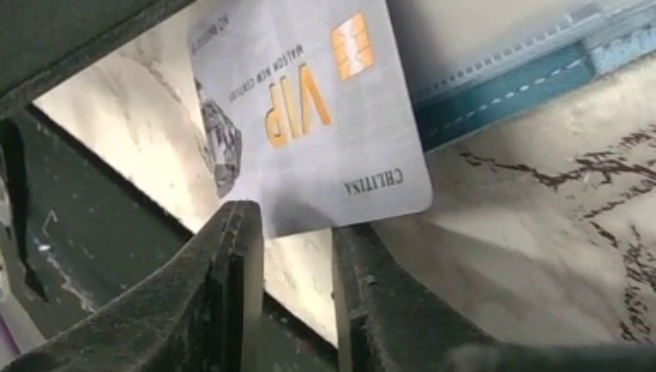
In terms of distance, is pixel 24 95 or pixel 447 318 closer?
pixel 447 318

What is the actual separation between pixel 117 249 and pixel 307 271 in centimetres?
12.1

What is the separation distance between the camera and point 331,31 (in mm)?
129

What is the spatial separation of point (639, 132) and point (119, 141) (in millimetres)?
176

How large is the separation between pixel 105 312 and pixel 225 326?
0.015 m

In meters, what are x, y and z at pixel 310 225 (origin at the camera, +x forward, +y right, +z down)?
(0.146, -0.003, 0.007)

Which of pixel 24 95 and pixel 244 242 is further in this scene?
pixel 24 95

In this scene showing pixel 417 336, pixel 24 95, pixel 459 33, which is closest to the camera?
pixel 417 336

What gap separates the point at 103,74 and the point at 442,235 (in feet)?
0.463

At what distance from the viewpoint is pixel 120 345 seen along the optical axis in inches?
3.13

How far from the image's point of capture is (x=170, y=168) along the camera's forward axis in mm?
214

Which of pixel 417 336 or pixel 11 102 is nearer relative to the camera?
pixel 417 336

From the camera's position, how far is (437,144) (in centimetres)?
12.4

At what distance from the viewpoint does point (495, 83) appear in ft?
0.370

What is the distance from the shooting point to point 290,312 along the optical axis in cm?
18.8

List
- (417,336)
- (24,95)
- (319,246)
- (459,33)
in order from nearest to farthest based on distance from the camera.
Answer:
(417,336), (459,33), (24,95), (319,246)

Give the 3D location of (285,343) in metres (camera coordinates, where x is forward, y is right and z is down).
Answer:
(0.194, -0.011, 0.040)

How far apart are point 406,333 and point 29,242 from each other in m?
0.296

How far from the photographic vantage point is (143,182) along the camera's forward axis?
23.2 cm

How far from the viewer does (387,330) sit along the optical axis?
0.084 metres

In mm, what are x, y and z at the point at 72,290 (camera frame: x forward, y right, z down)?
(308, -105, 43)

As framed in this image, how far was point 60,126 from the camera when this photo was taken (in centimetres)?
27.6

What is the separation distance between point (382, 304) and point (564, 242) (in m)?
0.036
